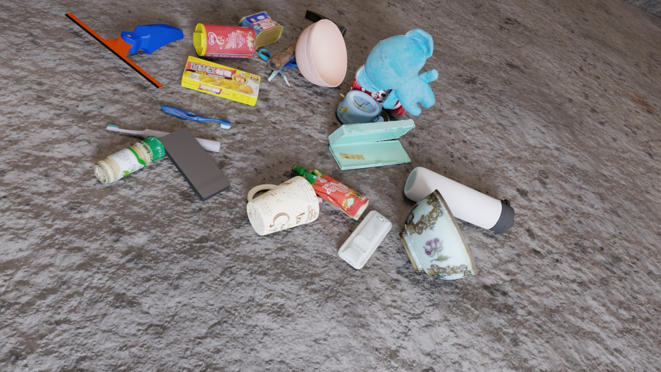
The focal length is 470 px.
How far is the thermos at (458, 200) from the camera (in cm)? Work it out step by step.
Edge pixels: (406, 180), (513, 222)
Actual size parallel to the image plane: about 23.6 cm
Size in the image = sqrt((513 - 406)^2 + (222 - 180)^2) = 115 px
Depth = focal length * actual size / size in the image = 470 * 23.6 / 115 = 96.5 cm
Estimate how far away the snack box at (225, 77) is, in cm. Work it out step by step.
Edge pixels: (183, 70), (258, 91)
Actual size parallel to the image plane: about 16.0 cm
Size in the image = sqrt((258 - 183)^2 + (91 - 70)^2) = 78 px
Depth = focal length * actual size / size in the image = 470 * 16.0 / 78 = 96.4 cm
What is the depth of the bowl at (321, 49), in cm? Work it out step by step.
Edge pixels: (324, 19), (325, 87)
Actual size parallel to the image plane: about 15.5 cm
Size in the image = sqrt((325 - 324)^2 + (87 - 19)^2) = 68 px
Depth = focal length * actual size / size in the image = 470 * 15.5 / 68 = 107.1 cm
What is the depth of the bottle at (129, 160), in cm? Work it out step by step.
Edge pixels: (95, 176), (162, 143)
Actual size parallel to the image plane: about 11.9 cm
Size in the image = sqrt((162 - 95)^2 + (176 - 143)^2) = 75 px
Depth = focal length * actual size / size in the image = 470 * 11.9 / 75 = 74.6 cm
